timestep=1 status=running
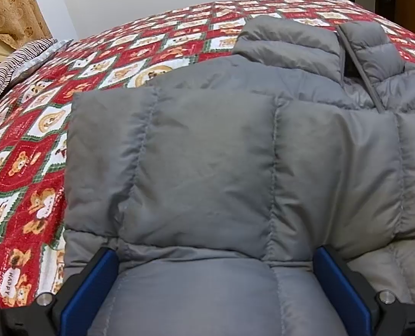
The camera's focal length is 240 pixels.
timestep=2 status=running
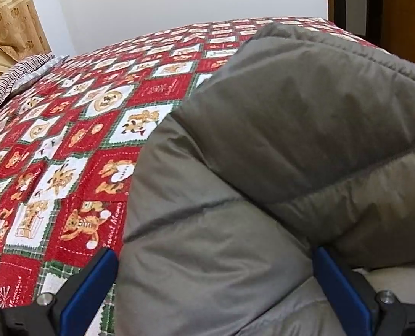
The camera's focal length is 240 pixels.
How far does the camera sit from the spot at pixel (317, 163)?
Close to 8.6 centimetres.
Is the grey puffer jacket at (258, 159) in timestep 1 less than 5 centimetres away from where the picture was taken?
no
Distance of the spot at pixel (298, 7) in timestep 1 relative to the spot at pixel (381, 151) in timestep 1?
Estimated: 72.3 centimetres.
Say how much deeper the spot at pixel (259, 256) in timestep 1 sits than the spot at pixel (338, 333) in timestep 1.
Just about 3.9 centimetres.
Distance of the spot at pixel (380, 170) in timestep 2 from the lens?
Maybe 7.4 centimetres.
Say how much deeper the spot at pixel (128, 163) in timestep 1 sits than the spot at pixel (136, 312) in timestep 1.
Estimated 3.8 centimetres.
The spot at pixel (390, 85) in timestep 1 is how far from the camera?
About 15.8 centimetres.
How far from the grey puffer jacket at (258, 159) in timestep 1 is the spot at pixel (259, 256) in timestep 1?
~4.4 centimetres
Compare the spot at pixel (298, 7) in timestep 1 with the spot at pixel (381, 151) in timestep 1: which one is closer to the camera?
The spot at pixel (381, 151) in timestep 1, it seems.
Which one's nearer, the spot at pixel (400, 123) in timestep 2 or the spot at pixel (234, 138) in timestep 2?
Going with the spot at pixel (400, 123) in timestep 2.
